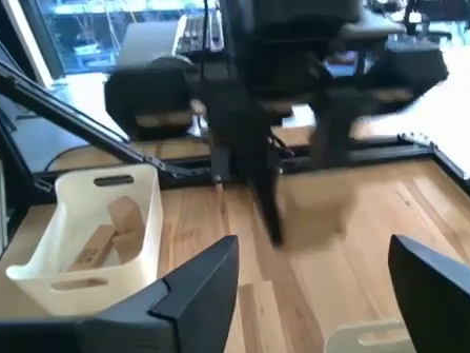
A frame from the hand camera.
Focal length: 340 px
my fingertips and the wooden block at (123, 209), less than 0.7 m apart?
yep
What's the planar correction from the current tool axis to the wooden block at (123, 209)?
0.240 m to the left / 0.137 m down
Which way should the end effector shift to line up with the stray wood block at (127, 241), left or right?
left
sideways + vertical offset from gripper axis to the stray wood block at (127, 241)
0.227 m to the left / 0.172 m down
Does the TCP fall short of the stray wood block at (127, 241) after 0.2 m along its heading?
yep
